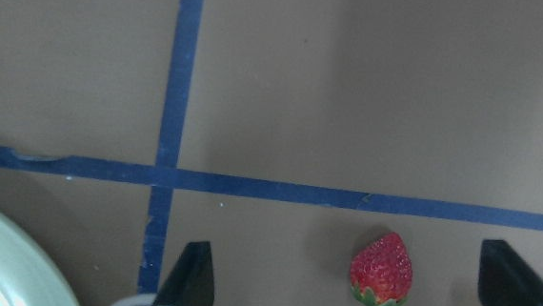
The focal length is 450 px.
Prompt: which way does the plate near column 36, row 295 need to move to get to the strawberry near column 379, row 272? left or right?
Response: right

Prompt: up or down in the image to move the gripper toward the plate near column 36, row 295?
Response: down

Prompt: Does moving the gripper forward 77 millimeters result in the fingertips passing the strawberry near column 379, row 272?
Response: yes

